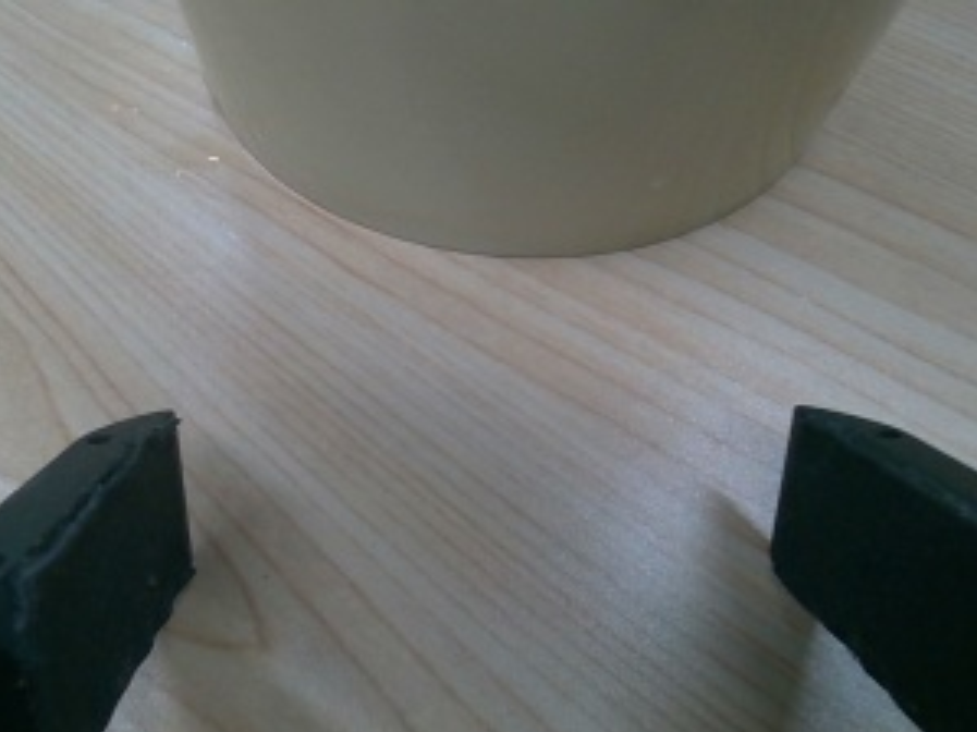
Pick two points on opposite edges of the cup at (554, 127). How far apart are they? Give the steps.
Actual size ≈ 10.5 cm
Edge pixels: (230, 127), (818, 127)
Size in the image = 818 - 230 = 588 px
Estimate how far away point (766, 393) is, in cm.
11.3
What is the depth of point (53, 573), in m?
0.060
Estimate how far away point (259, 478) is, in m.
0.106
